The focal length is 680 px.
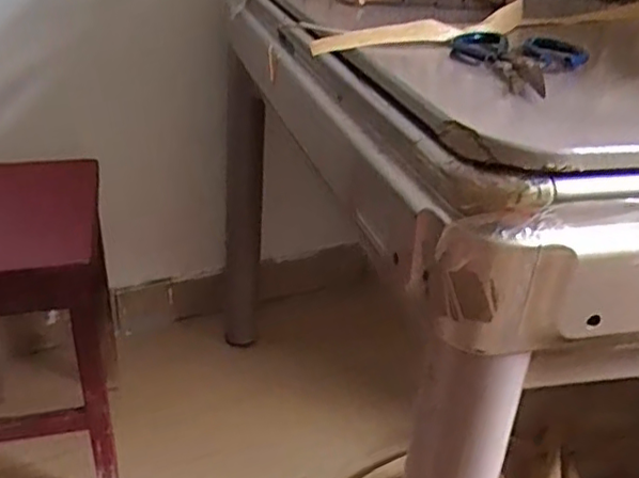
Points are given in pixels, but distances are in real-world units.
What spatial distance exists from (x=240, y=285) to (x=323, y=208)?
249 millimetres

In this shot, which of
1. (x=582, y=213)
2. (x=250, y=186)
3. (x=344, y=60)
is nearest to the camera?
(x=582, y=213)

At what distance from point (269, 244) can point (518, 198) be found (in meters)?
1.21

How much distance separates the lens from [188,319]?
4.797 ft

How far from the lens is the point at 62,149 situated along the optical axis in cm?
128.9

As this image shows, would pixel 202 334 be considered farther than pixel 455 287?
Yes

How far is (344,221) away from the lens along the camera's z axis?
5.111ft

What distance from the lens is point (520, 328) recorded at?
405 mm

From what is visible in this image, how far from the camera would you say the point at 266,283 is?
157.9cm

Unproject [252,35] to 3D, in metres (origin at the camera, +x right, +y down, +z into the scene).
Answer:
(-0.095, -0.290, 0.964)

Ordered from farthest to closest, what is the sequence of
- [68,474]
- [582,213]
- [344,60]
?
[68,474]
[344,60]
[582,213]

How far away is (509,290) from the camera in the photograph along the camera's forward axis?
39.2 centimetres

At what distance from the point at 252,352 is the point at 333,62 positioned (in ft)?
3.33

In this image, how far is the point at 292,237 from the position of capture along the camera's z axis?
156.0 centimetres

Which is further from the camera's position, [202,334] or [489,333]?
[202,334]

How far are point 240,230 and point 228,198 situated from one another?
0.08m

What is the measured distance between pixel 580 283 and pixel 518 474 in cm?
86.7

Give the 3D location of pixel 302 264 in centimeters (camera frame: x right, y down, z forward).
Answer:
(-3.9, 5.9, 159.7)

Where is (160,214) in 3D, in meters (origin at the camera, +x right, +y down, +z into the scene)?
(-0.340, -0.052, 1.451)

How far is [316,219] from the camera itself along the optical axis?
1.53 metres

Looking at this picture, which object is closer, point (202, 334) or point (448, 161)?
point (448, 161)

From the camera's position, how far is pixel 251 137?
4.234ft

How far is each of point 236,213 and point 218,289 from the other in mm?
172
